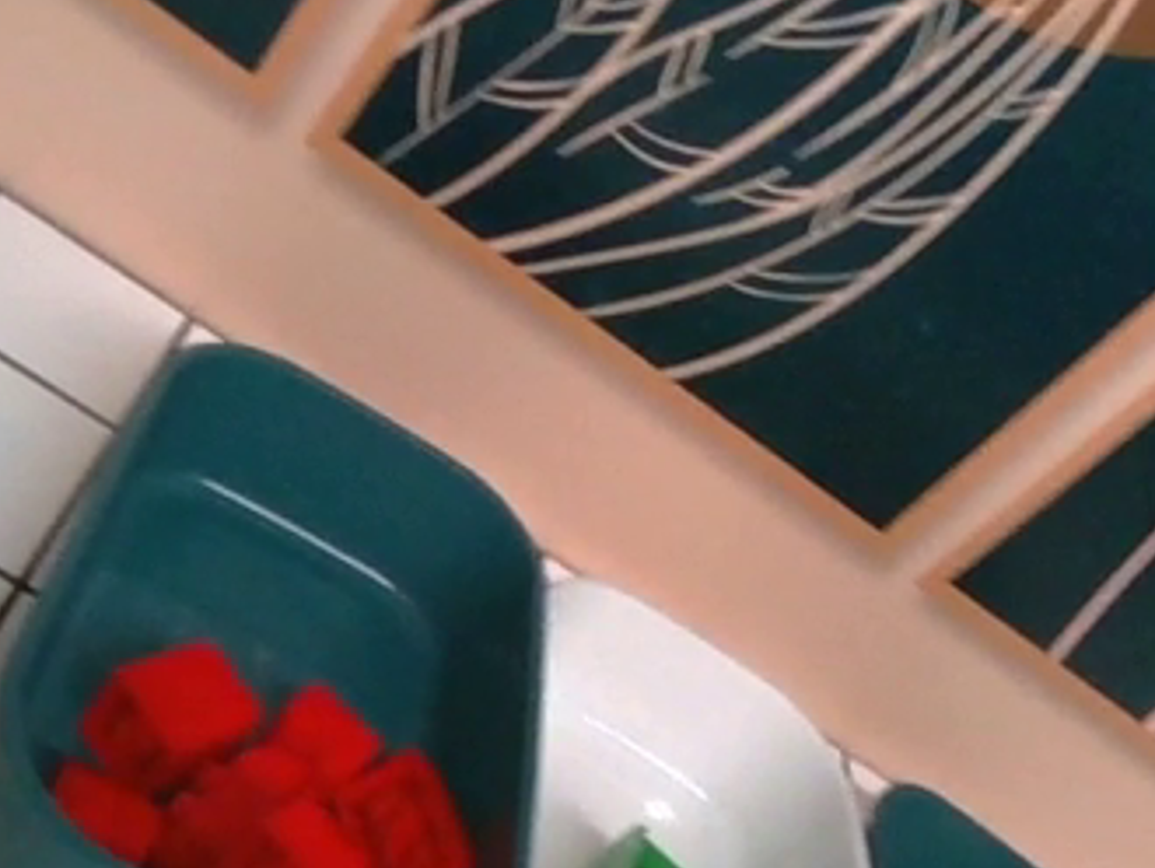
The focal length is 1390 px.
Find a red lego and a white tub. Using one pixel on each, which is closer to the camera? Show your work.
Red lego: pixel (173, 712), depth ≈ 41.9 cm
White tub: pixel (663, 740), depth ≈ 59.3 cm
Depths: 41.9 < 59.3
Closer: red lego
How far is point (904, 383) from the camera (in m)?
0.606
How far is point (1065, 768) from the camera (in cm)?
71.8
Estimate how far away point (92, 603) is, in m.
0.469
